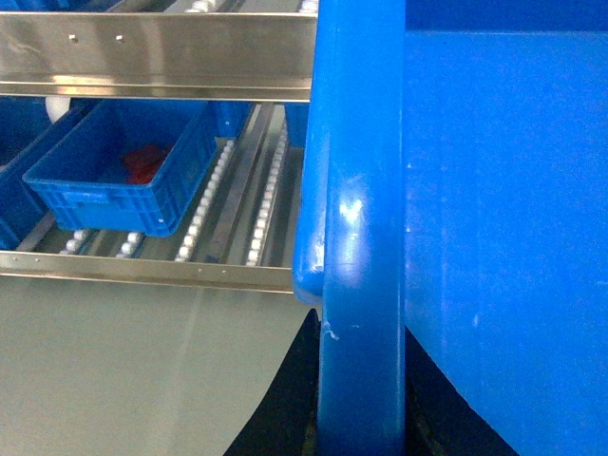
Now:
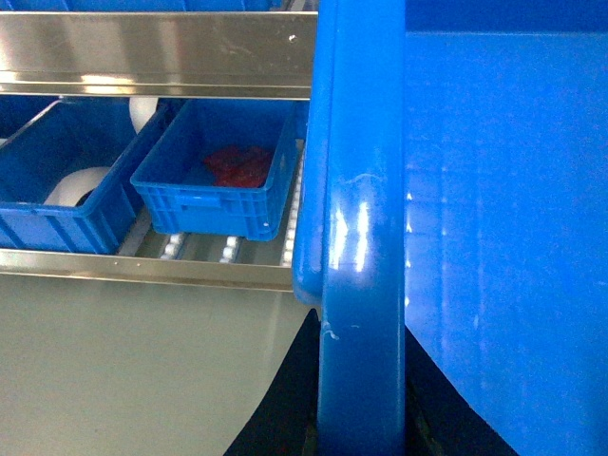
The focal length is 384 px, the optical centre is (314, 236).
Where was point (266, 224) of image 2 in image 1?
[161, 220]
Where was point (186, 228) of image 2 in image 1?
[87, 224]
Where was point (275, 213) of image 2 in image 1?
[174, 209]
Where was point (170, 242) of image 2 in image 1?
[73, 238]
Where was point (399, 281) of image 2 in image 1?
on the gripper
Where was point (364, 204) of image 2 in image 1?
moved
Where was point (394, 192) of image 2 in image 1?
moved
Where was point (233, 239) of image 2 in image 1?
[134, 235]
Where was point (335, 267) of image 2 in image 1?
moved
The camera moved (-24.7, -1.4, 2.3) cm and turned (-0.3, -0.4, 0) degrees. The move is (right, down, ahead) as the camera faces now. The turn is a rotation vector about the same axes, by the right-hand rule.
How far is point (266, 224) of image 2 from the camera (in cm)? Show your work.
In image 1: (161, 220)
Lens distortion: small
With the camera's turn undone = (161, 220) rotated by (0.3, 0.4, 0) degrees = (164, 218)
Parallax in x = 164 - 266 = -102 px
Pixels from centre = 164 - 314 = -150 px
Depth = (focal length × move right - pixels from centre × move ahead) / parallax = (384 × (-24.7) - (-150) × 2.3) / (-102) = (-9484.8 - (-345)) / (-102) = -9139.8 / (-102) = 89.6 cm
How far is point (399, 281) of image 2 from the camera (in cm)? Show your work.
In image 1: it moves with the camera, so can't triangulate
Estimated depth ≈ 6.8 cm
